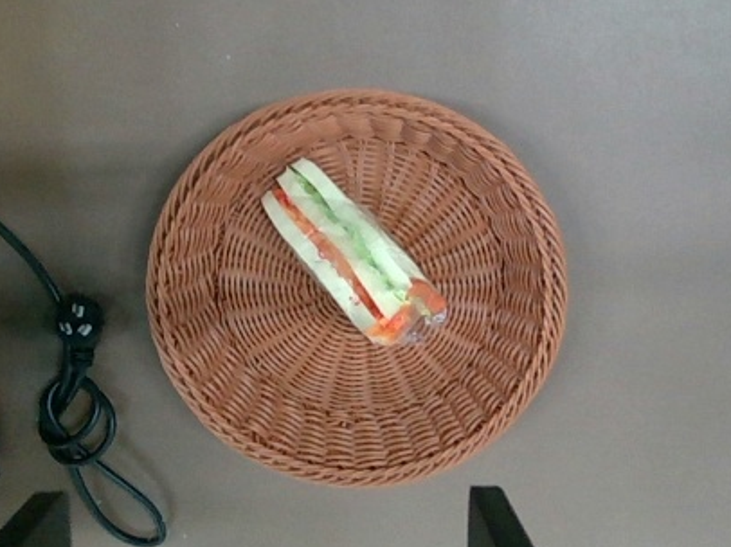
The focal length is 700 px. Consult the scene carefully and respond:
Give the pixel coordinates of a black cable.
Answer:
[80,402]

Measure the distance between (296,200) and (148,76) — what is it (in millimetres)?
145

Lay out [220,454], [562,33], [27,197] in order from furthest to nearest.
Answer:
[220,454] > [27,197] > [562,33]

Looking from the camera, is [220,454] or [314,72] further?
[220,454]

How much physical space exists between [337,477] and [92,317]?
0.220 m

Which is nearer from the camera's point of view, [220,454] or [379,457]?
[379,457]

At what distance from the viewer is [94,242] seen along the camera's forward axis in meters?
0.537

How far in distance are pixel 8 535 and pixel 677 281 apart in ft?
1.705

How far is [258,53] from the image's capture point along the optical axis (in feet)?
1.624

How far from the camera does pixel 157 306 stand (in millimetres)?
498

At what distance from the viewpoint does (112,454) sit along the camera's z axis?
590 mm

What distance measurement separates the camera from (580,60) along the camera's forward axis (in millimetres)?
495

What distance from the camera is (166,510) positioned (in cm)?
60.6

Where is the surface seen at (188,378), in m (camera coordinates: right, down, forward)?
(-0.128, 0.075, 0.513)

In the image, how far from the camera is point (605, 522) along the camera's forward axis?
605mm

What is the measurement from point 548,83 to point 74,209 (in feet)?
1.205

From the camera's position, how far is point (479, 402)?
53.4cm

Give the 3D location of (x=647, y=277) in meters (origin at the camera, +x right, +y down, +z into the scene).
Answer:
(0.220, 0.003, 0.543)
